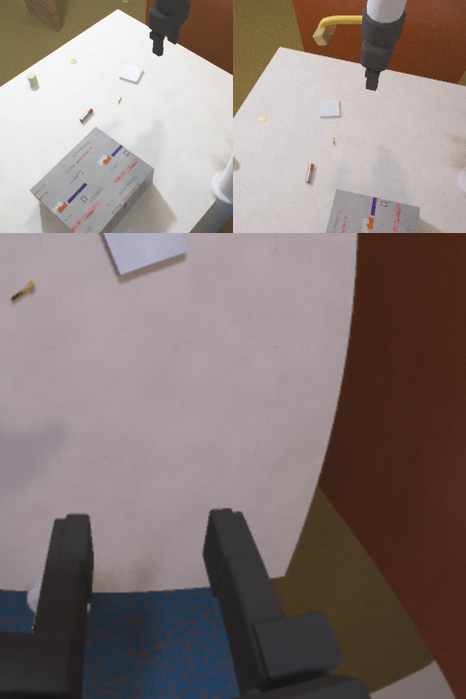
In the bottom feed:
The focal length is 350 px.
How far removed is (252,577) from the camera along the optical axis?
11.2 centimetres

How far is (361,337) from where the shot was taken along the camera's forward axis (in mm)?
589

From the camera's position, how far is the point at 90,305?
258 mm

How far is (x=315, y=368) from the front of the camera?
0.36 metres

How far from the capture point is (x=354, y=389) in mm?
636

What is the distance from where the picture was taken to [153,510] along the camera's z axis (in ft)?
1.29

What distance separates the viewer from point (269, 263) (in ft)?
0.95

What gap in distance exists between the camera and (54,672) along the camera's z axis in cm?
6.9

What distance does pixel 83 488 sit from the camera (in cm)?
35.2
